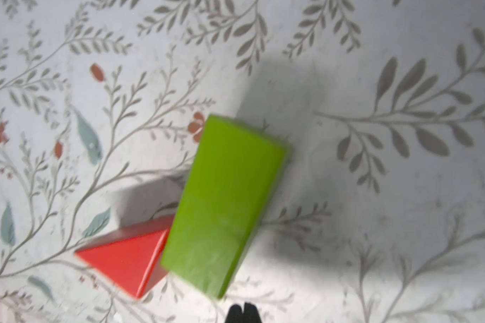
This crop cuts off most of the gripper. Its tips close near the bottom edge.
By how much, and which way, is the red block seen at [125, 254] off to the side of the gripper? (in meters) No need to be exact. left: 0.05
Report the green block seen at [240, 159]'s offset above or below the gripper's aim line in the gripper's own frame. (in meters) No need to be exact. up: 0.06
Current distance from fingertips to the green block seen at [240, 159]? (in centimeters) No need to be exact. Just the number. 6
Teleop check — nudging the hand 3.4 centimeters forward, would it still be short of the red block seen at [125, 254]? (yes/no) no
